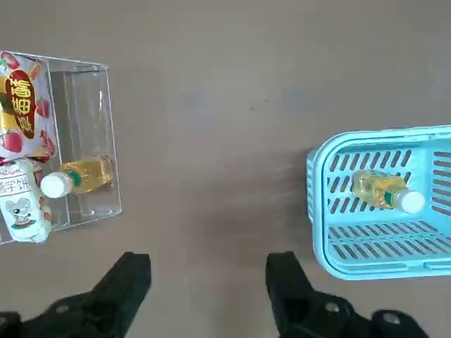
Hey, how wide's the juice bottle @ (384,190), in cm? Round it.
6 centimetres
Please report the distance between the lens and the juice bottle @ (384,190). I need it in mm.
478 millimetres
